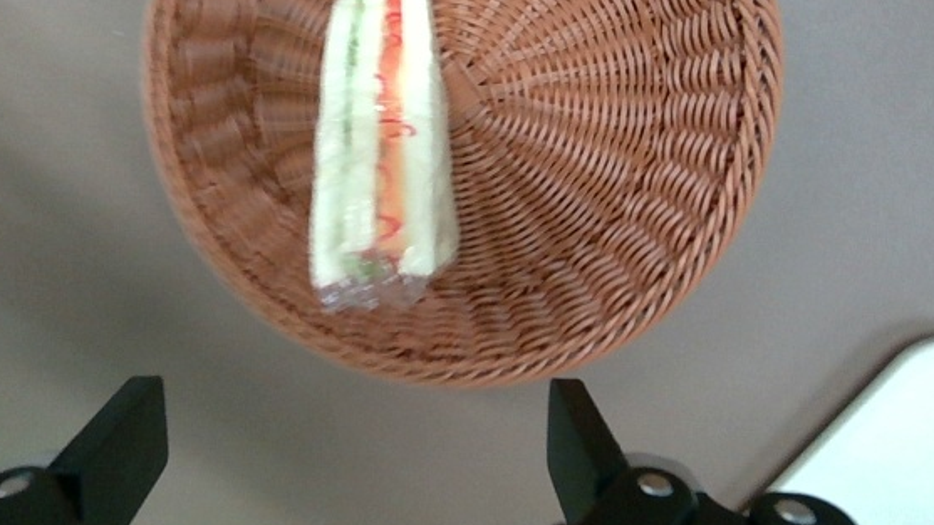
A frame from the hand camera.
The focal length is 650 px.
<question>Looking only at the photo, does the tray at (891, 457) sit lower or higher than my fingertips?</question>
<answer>Lower</answer>
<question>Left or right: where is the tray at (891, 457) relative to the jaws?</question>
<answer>Right</answer>
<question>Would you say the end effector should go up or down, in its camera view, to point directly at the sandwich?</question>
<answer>Up</answer>
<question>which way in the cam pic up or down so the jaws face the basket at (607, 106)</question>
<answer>Up</answer>
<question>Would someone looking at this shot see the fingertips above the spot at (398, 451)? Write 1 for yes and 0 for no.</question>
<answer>1</answer>
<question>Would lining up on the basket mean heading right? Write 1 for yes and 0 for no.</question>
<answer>1</answer>
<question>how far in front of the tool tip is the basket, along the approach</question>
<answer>0.176 m</answer>
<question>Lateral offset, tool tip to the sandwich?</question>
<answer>Right 0.001 m</answer>
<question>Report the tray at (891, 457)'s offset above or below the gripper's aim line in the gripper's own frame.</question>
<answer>Down 0.140 m</answer>
